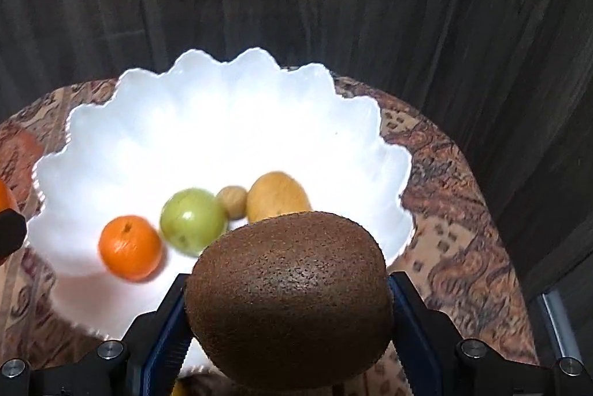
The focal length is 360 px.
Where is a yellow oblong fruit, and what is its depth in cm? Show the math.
Position in the image: (274, 194)
Edge pixels: (246, 200), (303, 188)
Size in pixels = √((303 − 246)² + (200 − 188)²) = 58 px
True size ≈ 4.2 cm
Depth = focal length × true size ÷ size in pixels = 360 × 4.2 ÷ 58 = 26.1 cm
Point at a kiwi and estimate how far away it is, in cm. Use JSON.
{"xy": [286, 298], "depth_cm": 8.4}
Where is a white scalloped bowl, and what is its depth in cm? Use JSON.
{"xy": [206, 123], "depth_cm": 31.9}
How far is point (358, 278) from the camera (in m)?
0.09
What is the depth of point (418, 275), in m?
0.26
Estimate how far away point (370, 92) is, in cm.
38.5
